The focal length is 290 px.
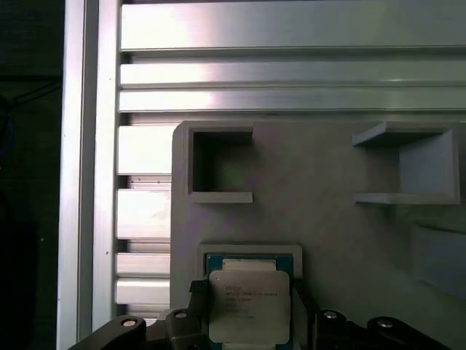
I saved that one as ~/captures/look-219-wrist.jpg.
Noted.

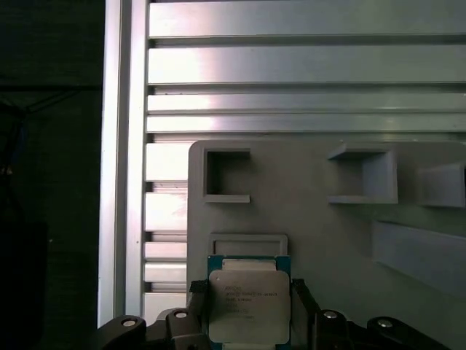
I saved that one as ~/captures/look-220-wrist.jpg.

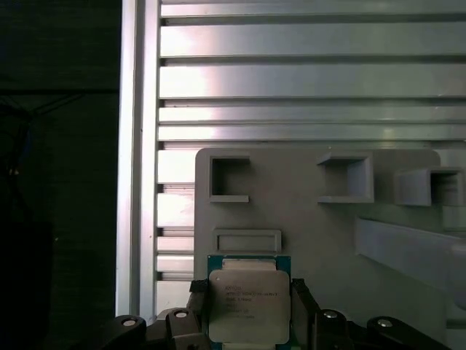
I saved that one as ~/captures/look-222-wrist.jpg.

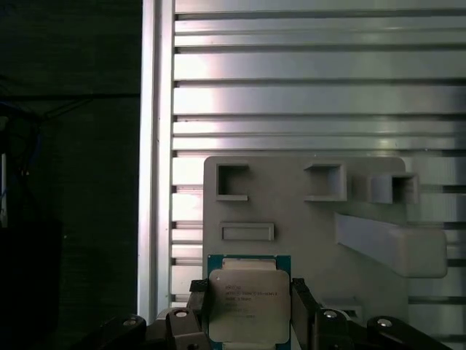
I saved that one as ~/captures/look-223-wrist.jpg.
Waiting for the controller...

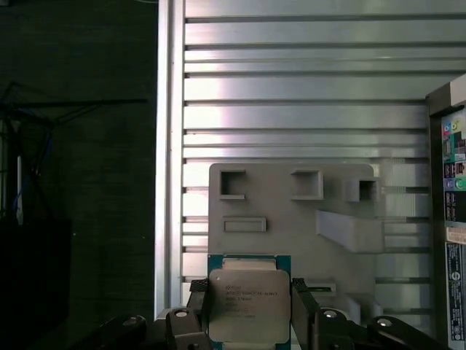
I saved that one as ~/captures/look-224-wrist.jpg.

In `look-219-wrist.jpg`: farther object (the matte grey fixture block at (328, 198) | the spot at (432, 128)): the matte grey fixture block at (328, 198)
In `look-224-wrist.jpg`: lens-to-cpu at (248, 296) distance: 15.0 cm
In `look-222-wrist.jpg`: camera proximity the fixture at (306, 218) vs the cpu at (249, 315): the cpu
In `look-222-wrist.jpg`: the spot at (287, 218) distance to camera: 25.4 cm
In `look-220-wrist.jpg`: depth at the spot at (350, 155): 20.0 cm
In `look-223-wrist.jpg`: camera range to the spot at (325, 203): 30.9 cm
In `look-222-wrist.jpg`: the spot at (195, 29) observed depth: 27.4 cm
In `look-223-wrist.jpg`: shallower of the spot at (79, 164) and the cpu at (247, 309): the cpu at (247, 309)
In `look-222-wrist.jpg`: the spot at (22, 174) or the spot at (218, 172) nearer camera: the spot at (218, 172)
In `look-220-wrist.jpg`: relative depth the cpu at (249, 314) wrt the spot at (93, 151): -95.3 cm
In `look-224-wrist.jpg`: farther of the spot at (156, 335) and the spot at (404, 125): the spot at (404, 125)
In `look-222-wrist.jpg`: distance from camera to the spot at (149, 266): 26.4 cm
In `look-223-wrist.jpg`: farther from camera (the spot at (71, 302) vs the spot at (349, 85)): the spot at (71, 302)
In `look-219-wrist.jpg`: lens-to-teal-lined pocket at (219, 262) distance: 15.6 cm
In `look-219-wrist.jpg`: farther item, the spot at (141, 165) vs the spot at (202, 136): the spot at (141, 165)
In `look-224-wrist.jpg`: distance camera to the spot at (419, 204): 38.2 cm
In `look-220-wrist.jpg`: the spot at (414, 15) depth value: 23.4 cm
